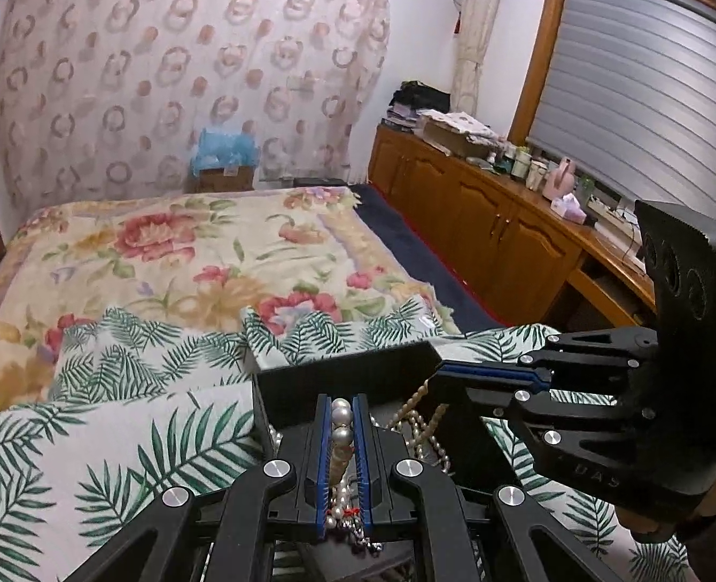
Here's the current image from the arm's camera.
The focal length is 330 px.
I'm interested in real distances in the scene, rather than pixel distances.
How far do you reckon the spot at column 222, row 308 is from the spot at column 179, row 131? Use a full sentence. distance from the spot at column 222, row 308 to the spot at column 179, row 131 is roughly 1401 millimeters
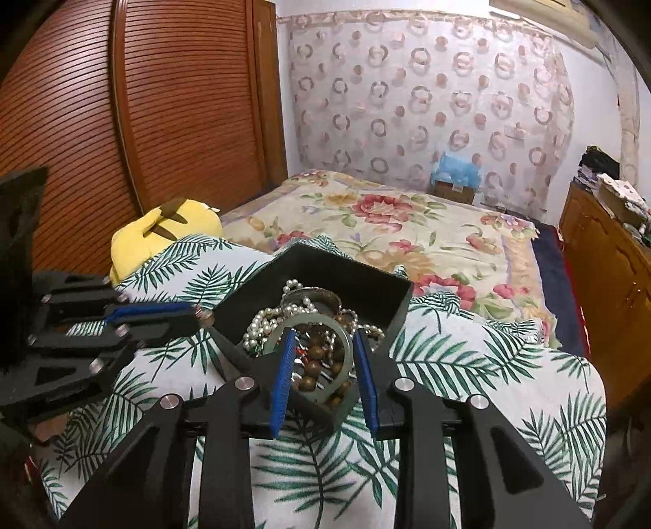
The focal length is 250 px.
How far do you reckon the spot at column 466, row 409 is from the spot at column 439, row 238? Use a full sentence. distance from the spot at column 466, row 409 to the spot at column 439, row 238 is roughly 934 millimeters
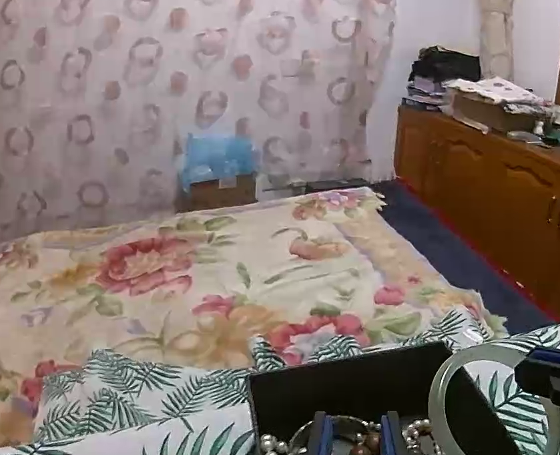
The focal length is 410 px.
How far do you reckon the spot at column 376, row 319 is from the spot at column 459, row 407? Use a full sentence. distance from the spot at column 376, row 319 to the spot at column 459, row 407 is roughly 574 millimeters
